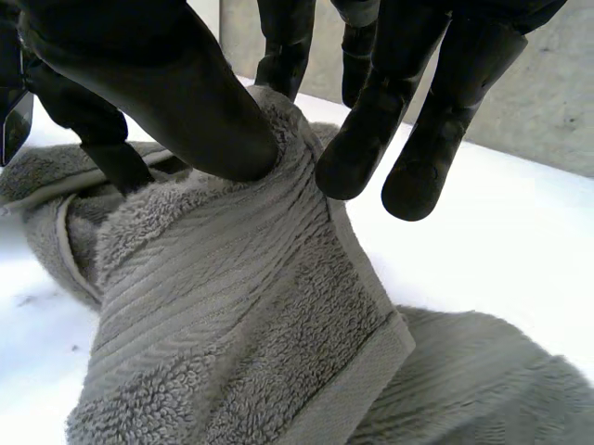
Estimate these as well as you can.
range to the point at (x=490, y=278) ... 325 millimetres
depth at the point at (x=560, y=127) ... 584 millimetres
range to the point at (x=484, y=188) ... 484 millimetres
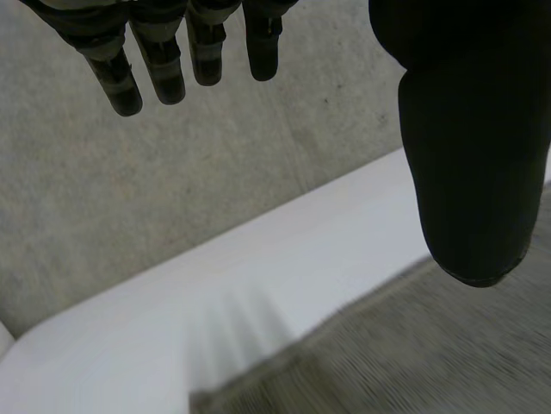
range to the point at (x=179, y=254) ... 623 millimetres
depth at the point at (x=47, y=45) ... 500 millimetres
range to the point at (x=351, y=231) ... 446 millimetres
